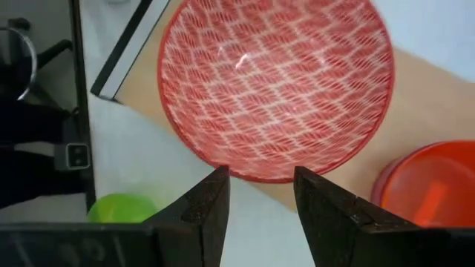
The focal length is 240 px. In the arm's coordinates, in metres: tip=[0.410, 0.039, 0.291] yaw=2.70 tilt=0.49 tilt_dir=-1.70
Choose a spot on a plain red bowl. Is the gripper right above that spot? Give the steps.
Plain red bowl: at (430, 185)
Spot straight below the gripper: (274, 164)
Offset right in the picture ≈ 0.144 m
Offset up in the picture ≈ -0.016 m
Picture right, in the arm's axes = (cos(yaw), sin(yaw)) = (cos(2.70), sin(2.70)) = (-0.904, 0.427)
Picture up, in the arm's axes = (-sin(yaw), cos(yaw)) = (-0.427, -0.904)
Move = offset right × picture right + offset up × picture up = 0.144 × (-0.904, 0.427) + (-0.016) × (-0.427, -0.904) = (-0.123, 0.076) m
Goal = tip + move = (0.410, 0.039) + (-0.123, 0.076) = (0.287, 0.115) m
Distance to move = √((-0.123)² + 0.076²) = 0.145 m
Lined up (within 0.02 m)? 0.145 ≥ 0.02, so no
